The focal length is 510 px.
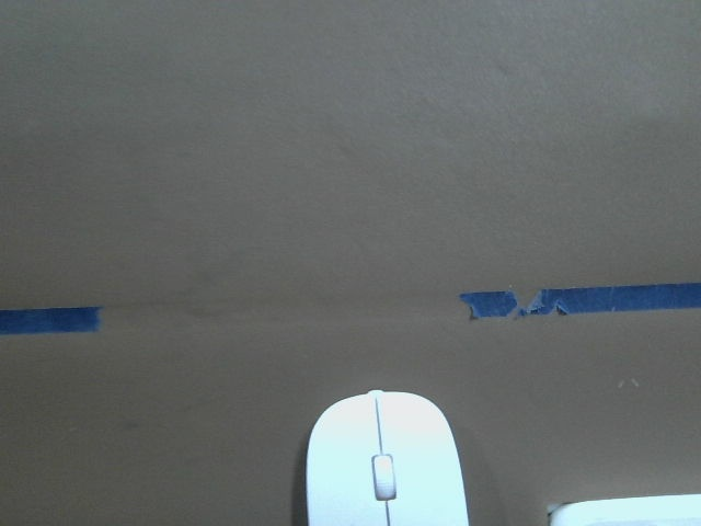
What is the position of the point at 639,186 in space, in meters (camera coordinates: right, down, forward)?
(0.111, -0.030, 0.196)

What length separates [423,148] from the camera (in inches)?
7.75

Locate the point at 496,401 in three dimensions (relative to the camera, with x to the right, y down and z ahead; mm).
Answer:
(57, 53, 200)

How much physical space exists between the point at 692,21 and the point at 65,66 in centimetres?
24.3

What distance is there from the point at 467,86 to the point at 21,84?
174 millimetres

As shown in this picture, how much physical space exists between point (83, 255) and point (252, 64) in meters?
0.10

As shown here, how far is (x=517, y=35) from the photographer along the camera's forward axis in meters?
0.20

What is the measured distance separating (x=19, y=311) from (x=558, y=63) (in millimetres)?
232

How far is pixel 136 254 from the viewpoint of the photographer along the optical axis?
0.20 m

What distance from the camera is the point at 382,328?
20.0cm

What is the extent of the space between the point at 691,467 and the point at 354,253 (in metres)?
0.16

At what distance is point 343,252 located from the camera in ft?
0.65

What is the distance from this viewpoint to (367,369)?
20.1 cm

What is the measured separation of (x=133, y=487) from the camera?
0.670 feet

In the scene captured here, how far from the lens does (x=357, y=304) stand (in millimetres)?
200

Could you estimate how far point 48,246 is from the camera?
20.1 cm

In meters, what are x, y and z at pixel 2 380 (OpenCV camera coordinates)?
(-0.140, 0.046, 0.204)

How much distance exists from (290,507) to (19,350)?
125 millimetres
